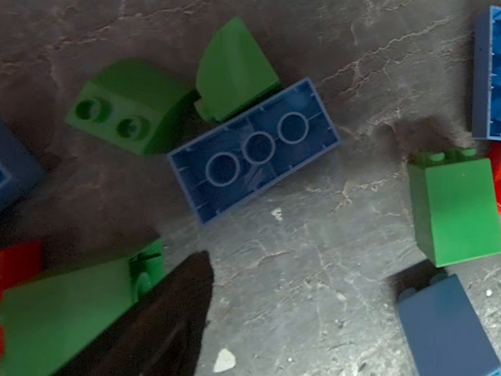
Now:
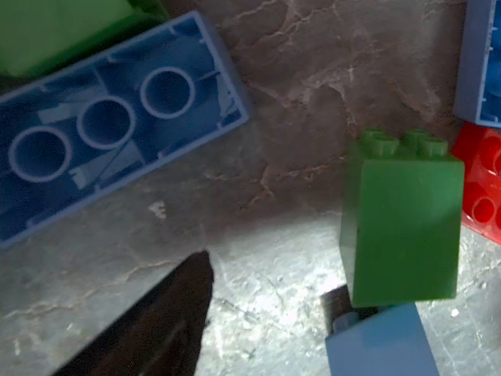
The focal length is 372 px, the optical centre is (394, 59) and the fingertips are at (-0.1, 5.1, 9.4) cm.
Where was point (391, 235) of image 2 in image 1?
[451, 214]
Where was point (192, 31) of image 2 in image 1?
[306, 89]
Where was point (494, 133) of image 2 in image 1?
out of view
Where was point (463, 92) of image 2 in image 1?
[477, 119]
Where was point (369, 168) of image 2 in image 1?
[429, 172]
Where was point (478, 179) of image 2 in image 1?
out of view
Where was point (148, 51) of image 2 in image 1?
[281, 103]
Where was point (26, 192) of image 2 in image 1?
[209, 196]
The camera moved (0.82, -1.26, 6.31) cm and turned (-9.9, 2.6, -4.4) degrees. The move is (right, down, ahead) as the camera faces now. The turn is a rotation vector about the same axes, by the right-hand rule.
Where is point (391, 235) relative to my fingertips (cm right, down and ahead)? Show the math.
Match in image 1: (451, 214)
Lens distortion: small
Corrected for the turn = (451, 214) rotated by (9.9, -2.6, 4.4) degrees = (422, 145)
Disparity in y = 145 - 235 = -90 px
Pixels from centre = 145 - 59 = 86 px
Depth = (focal length × move down - pixels from centre × move ahead) / disparity = (372 × (-1.26) - 86 × 6.31) / (-90) = (-468.72 - 542.66) / (-90) = -1011.38 / (-90) = 11.2 cm
Right of the camera ≈ -0.1 cm
Down from the camera ≈ 5.0 cm
From the fingertips = (right, down, depth) - fingertips = (-0.1, 5.0, 11.2) - (-0.1, 5.1, 9.4) = (0.0, -0.1, 1.8) cm
Between the fingers? no
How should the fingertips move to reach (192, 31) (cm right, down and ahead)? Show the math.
Match in image 1: (306, 89)
Lens distortion: small
Corrected for the turn = (306, 89) rotated by (9.9, -2.6, 4.4) degrees = (288, 17)
Disparity in x = 288 - 192 = 96 px
Pixels from centre = 288 - 394 = -106 px
Depth = (focal length × move right - pixels from centre × move ahead) / disparity = (372 × 0.82 - (-106) × 6.31) / 96 = (305.04 - (-668.86)) / 96 = 973.9 / 96 = 10.1 cm
Right of the camera = (x - centre x) × depth / focal length = (192 - 394) × 10.1 / 372 = -5.5 cm
Down from the camera = (y - centre y) × depth / focal length = (31 - 59) × 10.1 / 372 = -0.8 cm
From the fingertips = (right, down, depth) - fingertips = (-5.5, -0.8, 10.1) - (-0.1, 5.1, 9.4) = (-5.4, -5.9, 0.7) cm
Between the fingers? no
